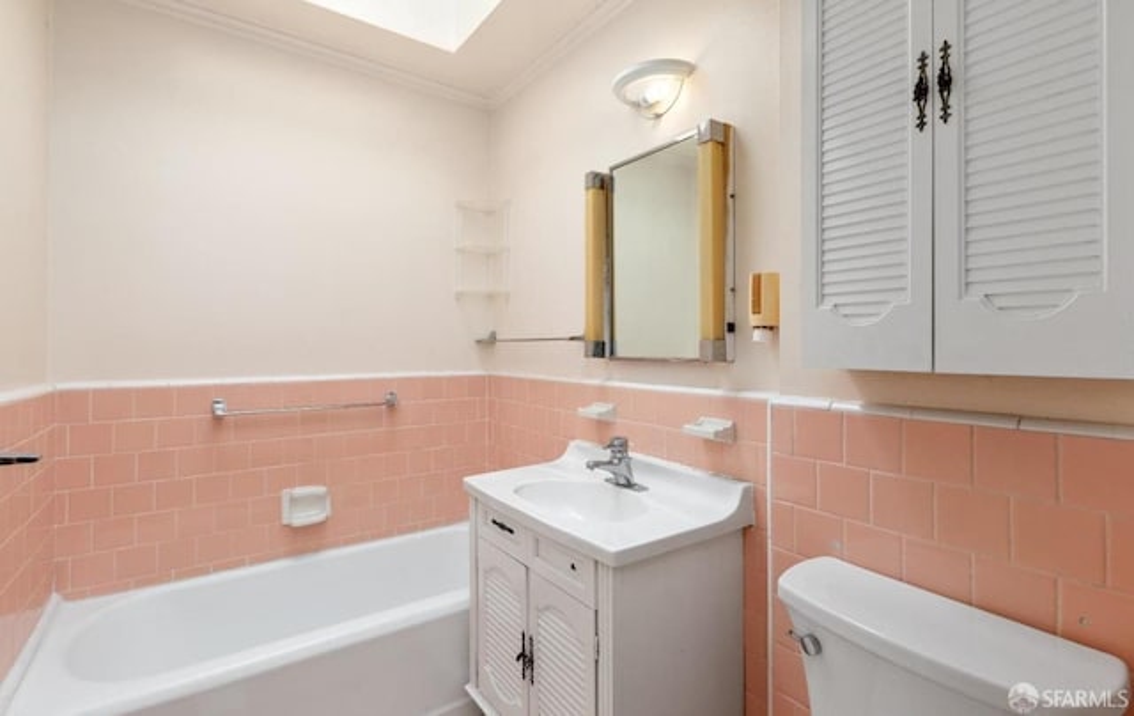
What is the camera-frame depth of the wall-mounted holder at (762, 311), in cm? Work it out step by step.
Opposite edges: (764, 272), (764, 342)
Actual span parallel to the image plane: about 19.0 cm
Apparent span = 342 - 272 = 70 px
Focal length: about 520 px
Distance = focal length * actual span / apparent span = 520 * 19.0 / 70 = 141.1 cm
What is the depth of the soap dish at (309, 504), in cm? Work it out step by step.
Opposite edges: (280, 506), (331, 506)
Actual span parallel to the image plane: about 21.7 cm
Apparent span = 331 - 280 = 51 px
Distance = focal length * actual span / apparent span = 520 * 21.7 / 51 = 221.3 cm
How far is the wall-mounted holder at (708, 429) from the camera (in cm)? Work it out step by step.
Opposite edges: (682, 425), (735, 435)
Actual span parallel to the image plane: about 15.8 cm
Apparent span = sqrt((735 - 682)^2 + (435 - 425)^2) = 54 px
Distance = focal length * actual span / apparent span = 520 * 15.8 / 54 = 152.1 cm
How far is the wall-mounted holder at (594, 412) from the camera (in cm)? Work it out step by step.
Opposite edges: (577, 410), (616, 411)
Actual span parallel to the image plane: about 14.5 cm
Apparent span = sqrt((616 - 577)^2 + (411 - 410)^2) = 39 px
Distance = focal length * actual span / apparent span = 520 * 14.5 / 39 = 193.3 cm
